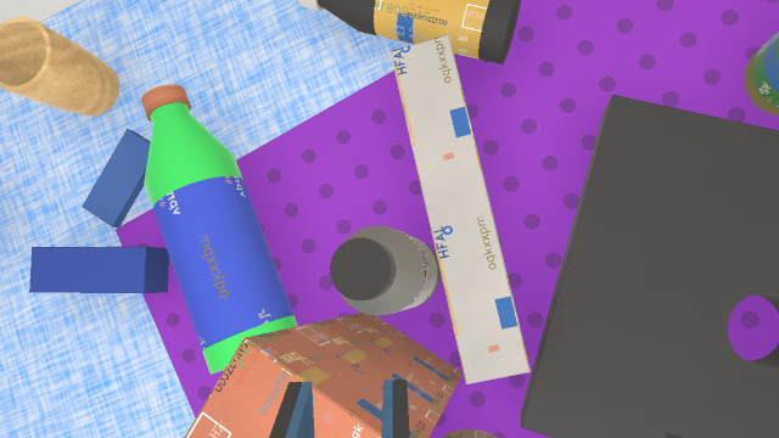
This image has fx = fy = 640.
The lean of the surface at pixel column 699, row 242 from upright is 90 deg.
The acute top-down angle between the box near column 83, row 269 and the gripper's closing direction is 1 deg.
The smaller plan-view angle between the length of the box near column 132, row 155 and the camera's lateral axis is 59 deg.
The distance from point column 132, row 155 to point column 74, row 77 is 6 centimetres.
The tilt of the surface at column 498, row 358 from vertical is 90 deg.
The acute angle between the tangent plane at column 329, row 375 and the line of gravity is 0 deg.
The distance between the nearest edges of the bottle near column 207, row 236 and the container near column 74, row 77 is 4 centimetres.
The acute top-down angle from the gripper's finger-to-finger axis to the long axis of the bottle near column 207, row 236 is 69 deg.
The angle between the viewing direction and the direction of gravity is 12 deg.
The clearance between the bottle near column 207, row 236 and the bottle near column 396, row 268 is 5 centimetres.
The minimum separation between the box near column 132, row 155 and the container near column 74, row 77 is 3 centimetres.
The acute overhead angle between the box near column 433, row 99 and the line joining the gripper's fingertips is 79 deg.
